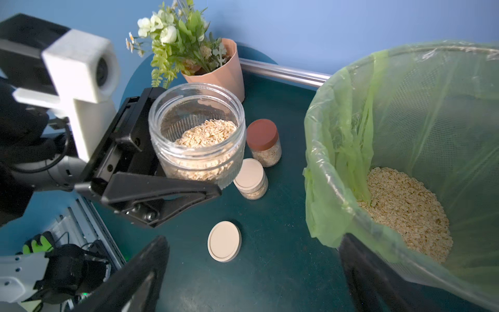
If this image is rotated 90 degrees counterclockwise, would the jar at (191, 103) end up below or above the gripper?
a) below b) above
a) below
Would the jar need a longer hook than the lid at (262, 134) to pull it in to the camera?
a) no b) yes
a) no
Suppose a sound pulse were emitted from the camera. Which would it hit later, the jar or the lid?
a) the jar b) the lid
b) the lid
